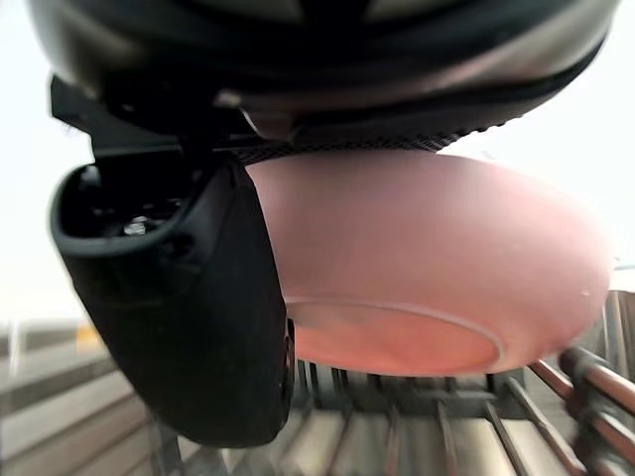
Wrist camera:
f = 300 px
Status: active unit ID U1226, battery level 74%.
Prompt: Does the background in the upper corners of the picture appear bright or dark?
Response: The background in the upper corners appears bright.

Prompt: Give me the range from the camera to point (336, 95).
Response: 0.054 m

Prompt: Looking at this photo, what's the depth of the point @ (426, 269)?
Response: 0.081 m

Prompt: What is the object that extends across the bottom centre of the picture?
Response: It is a rack made of thin bars.

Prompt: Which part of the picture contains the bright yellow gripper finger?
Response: The gripper finger is black rather than bright yellow, and it is on the left side of the picture.

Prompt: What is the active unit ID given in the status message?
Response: The active unit ID is U1226.

